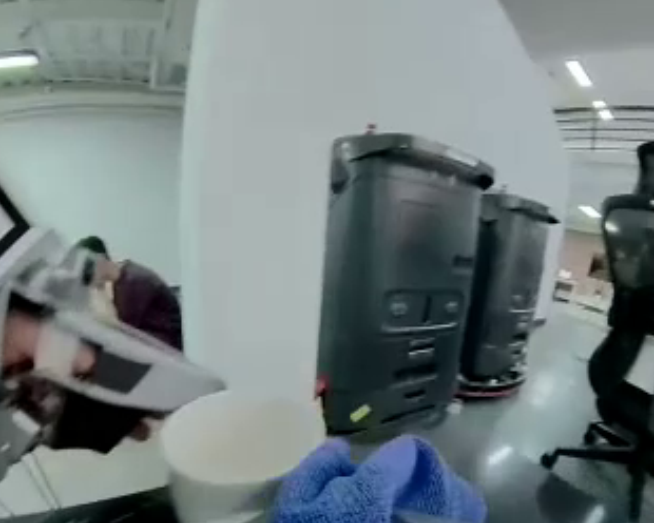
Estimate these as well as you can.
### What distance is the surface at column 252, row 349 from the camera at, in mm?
563 mm

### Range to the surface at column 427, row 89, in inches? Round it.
64 in

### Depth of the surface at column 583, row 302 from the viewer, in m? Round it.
4.48 m

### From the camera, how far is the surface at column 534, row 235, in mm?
1477 mm

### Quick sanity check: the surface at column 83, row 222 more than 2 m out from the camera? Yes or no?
yes

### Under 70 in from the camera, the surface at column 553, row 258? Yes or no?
no

